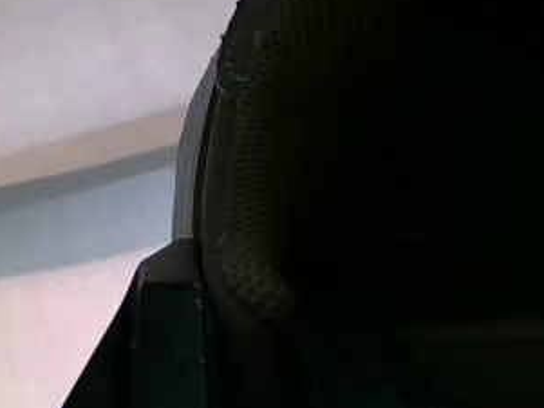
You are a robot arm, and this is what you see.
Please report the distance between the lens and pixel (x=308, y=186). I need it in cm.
About 8.3 cm from the camera.

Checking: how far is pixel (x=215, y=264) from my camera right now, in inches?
Looks like 3.2 in.

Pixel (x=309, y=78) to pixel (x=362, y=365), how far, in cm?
Around 3.1 cm.

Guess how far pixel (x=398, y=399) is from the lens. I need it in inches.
Approximately 2.8 in.

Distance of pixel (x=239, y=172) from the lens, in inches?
It's roughly 3.2 in from the lens.

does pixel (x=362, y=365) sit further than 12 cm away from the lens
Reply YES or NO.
NO

